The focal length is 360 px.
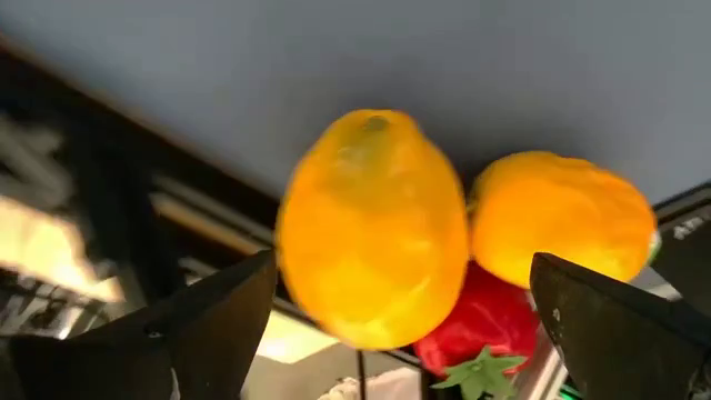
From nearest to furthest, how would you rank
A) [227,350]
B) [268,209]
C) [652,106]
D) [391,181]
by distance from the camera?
[227,350] → [391,181] → [652,106] → [268,209]

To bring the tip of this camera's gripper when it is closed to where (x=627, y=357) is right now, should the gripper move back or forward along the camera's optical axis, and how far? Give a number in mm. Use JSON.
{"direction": "back", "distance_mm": 44}

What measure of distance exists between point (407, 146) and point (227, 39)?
0.084 metres

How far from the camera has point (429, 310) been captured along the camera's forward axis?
0.130 meters

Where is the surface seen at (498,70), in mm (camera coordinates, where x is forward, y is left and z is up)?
(140, -55, 52)

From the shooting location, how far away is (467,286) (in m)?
0.169

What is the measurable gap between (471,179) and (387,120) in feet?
0.236

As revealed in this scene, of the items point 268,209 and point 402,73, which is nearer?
point 402,73

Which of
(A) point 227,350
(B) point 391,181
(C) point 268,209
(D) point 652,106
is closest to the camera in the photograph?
(A) point 227,350

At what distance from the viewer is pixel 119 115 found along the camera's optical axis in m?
0.174

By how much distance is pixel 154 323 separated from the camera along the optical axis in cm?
6.5

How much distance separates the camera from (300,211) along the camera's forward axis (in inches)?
5.15

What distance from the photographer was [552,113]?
0.495ft

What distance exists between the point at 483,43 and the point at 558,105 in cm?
4.3

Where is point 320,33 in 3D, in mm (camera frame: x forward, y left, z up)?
(137, 15, 65)

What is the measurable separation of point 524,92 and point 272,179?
129mm

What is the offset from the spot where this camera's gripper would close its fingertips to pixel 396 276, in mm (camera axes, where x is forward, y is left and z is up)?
(12, -2, -5)

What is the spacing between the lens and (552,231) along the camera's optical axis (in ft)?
0.429

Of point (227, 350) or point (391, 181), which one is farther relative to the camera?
point (391, 181)

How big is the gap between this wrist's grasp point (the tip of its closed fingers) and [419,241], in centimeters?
1.7

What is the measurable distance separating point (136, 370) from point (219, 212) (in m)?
0.149

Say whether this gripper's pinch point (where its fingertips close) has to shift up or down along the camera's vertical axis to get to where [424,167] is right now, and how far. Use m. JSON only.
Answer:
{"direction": "up", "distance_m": 0.032}

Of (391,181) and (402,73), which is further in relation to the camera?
(402,73)

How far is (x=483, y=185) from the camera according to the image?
0.489 ft

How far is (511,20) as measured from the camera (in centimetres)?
12.7

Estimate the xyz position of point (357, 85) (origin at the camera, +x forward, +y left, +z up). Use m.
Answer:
(0.151, 0.001, 0.050)

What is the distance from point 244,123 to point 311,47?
0.052m
